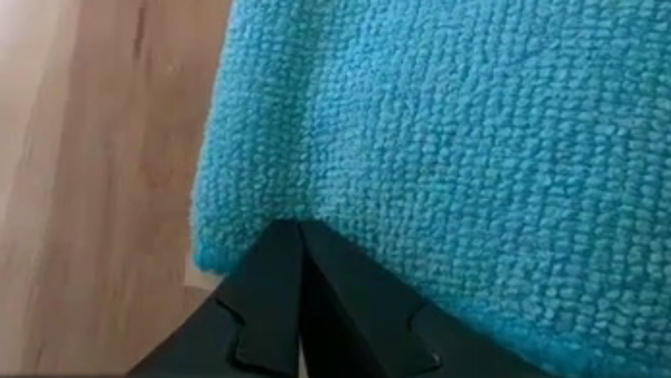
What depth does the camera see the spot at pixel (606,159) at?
approx. 9.4 centimeters
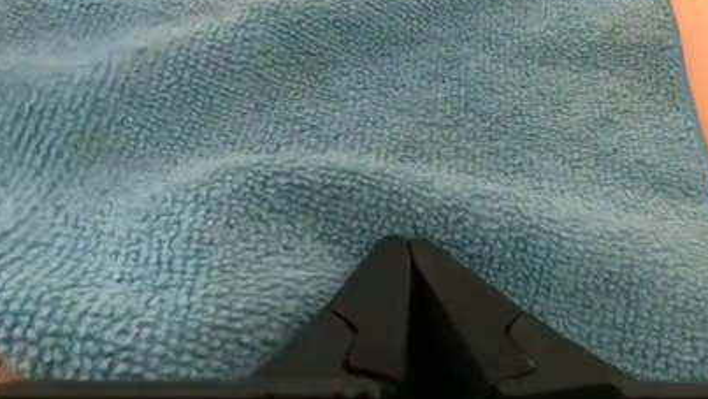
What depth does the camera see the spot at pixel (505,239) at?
approx. 10.8 centimeters
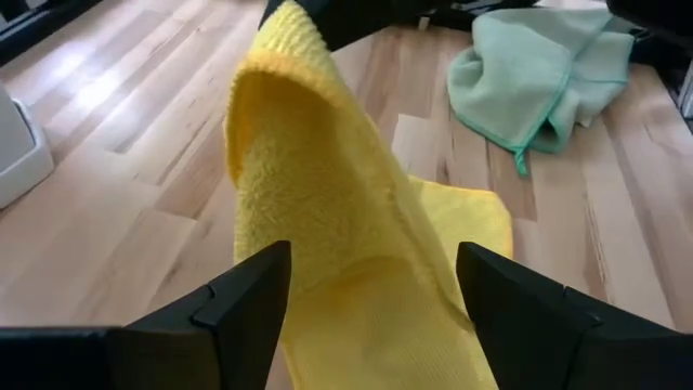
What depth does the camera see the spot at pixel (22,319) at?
approx. 21.3 centimeters
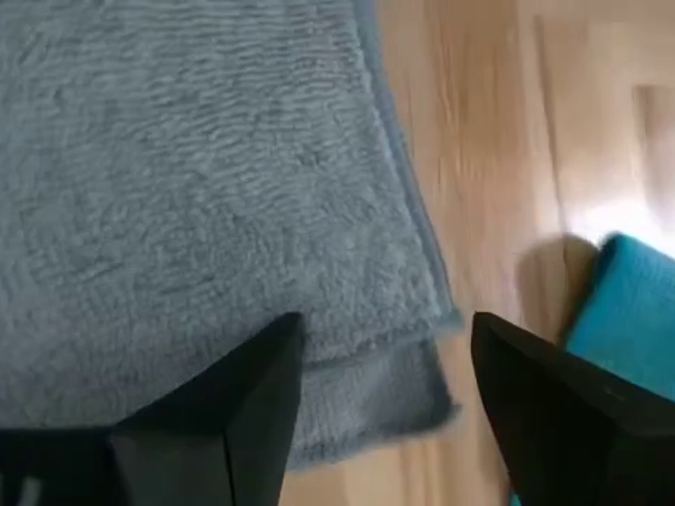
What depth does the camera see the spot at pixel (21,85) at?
approx. 9.2 centimeters
